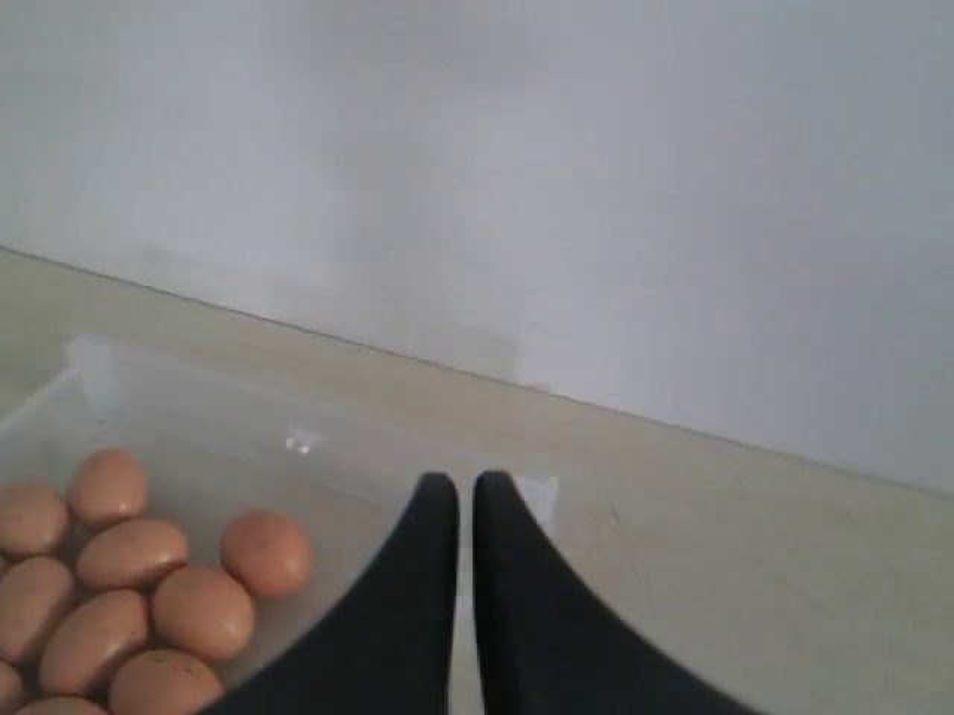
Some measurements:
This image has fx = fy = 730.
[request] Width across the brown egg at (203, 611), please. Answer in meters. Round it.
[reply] It measures about 0.06 m.
